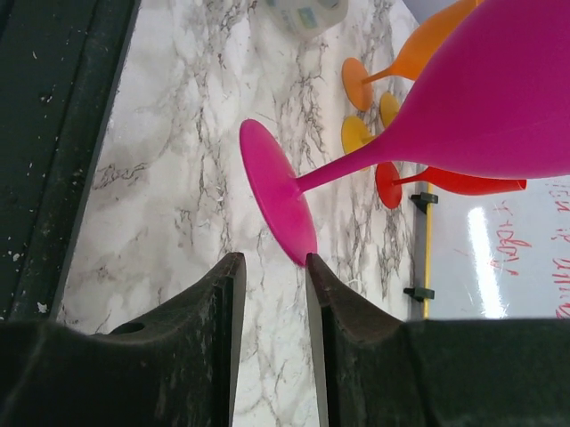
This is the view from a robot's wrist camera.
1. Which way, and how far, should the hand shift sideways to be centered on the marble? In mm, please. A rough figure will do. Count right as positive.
-61
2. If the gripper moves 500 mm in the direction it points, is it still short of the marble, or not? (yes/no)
no
